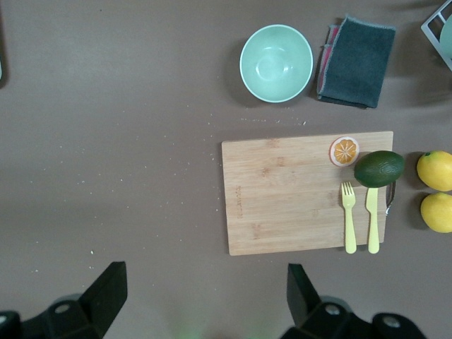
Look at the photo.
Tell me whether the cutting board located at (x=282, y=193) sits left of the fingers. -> No.
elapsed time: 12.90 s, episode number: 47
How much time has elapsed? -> The elapsed time is 12.90 s.
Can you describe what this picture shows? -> A grey tabletop holds a wooden cutting board with an orange slice, an avocado and a yellow-green fork and knife, with a mint green bowl, a folded dark cloth and two lemons nearby and black gripper parts at the bottom edge.
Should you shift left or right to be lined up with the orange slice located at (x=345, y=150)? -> right
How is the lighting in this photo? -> Soft and fairly dim
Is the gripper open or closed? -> The gripper is open, with a wide gap between its two black fingers.
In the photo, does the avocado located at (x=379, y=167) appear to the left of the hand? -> No.
